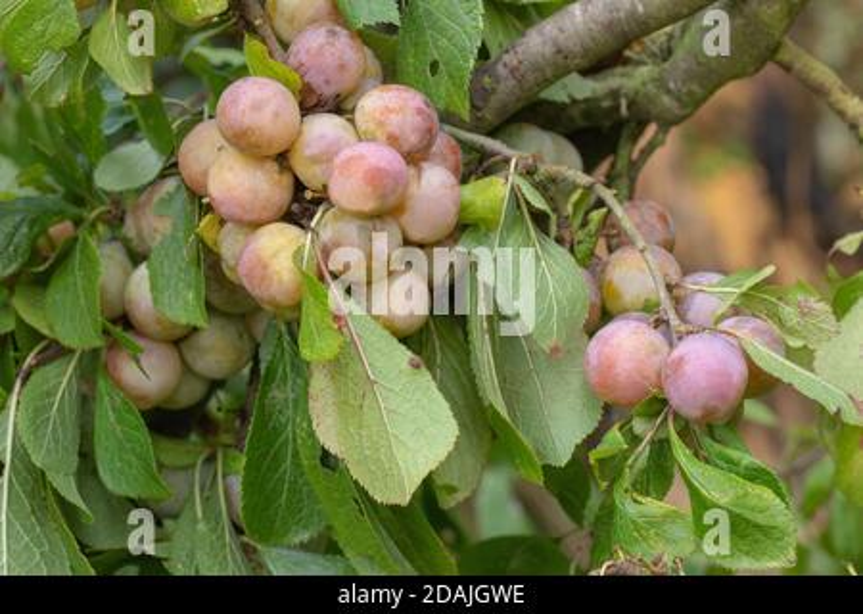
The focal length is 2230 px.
Of the surface at (27, 219) and the cluster of plum near (651, 340), the one farther from the camera is the surface at (27, 219).
The small unripe fruit near (273, 267) and the ripe fruit on branch near (626, 363) are 15 cm apart.
From the viewpoint of this photo, the thin twig near (593, 188) is 94 cm away.
